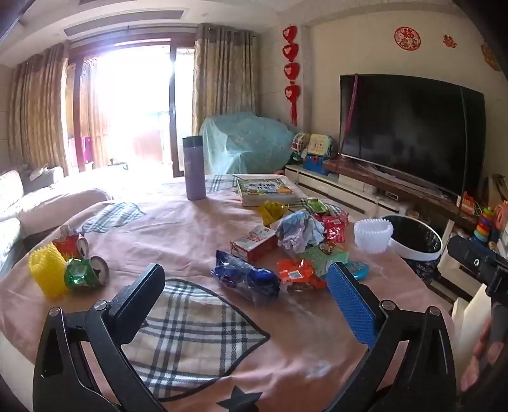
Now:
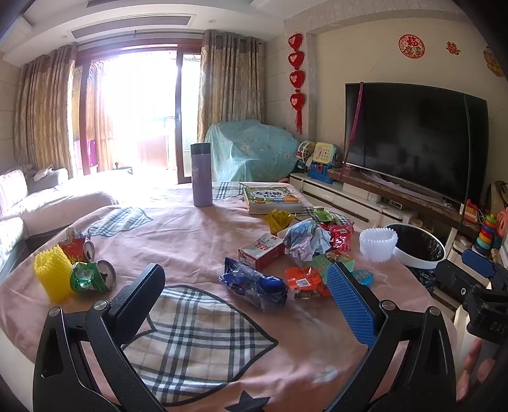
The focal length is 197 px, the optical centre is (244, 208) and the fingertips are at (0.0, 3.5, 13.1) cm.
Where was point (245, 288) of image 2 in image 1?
[236, 281]
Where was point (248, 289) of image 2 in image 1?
[239, 282]
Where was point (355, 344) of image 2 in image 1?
[349, 338]
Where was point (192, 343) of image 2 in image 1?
[184, 337]
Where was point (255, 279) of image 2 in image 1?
[246, 272]
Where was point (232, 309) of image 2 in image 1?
[223, 302]
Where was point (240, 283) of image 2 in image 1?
[231, 276]
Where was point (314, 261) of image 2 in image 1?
[307, 252]
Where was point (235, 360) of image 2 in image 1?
[227, 355]
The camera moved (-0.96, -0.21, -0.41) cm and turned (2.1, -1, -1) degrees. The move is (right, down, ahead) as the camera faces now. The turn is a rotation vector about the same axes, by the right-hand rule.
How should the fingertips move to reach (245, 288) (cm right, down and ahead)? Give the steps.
Match in image 1: (236, 281)
Lens distortion: small
With the camera's turn undone = (236, 281) rotated by (-2.1, 1, 1) degrees = (238, 289)
Shift in x = 238 - 245 = -7 px, too small to triangulate
Estimated depth ≈ 25.0 cm
Right of the camera ≈ 0.1 cm
Down from the camera ≈ 10.8 cm
Offset = (right, down, depth) - fingertips = (0.1, 10.8, 25.0) - (0.0, 3.5, 13.1) = (0.1, 7.3, 11.9) cm
Between the fingers? no
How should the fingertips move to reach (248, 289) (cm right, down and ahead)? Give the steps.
Match in image 1: (239, 282)
Lens distortion: small
With the camera's turn undone = (239, 282) rotated by (-2.1, 1, 1) degrees = (241, 290)
Shift in x = 241 - 248 = -7 px, too small to triangulate
Estimated depth ≈ 24.6 cm
Right of the camera ≈ 0.5 cm
Down from the camera ≈ 10.9 cm
Offset = (right, down, depth) - fingertips = (0.5, 10.9, 24.6) - (0.0, 3.5, 13.1) = (0.5, 7.4, 11.5) cm
Between the fingers? no
